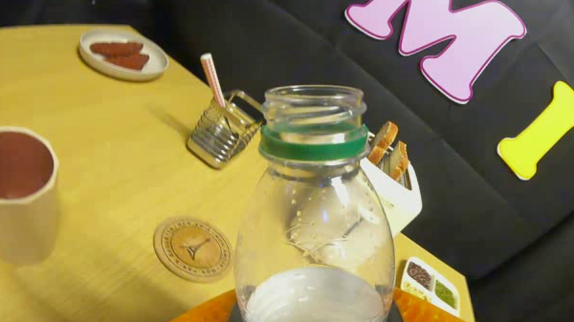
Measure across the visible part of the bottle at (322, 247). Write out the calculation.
Real span ≈ 5.3 cm
Edges: (237, 241), (393, 252)
Span in the image = sqrt((393 - 237)^2 + (252 - 241)^2) = 156 px
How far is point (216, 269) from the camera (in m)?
0.30
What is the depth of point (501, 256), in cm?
82.0
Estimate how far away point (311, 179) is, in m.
0.09
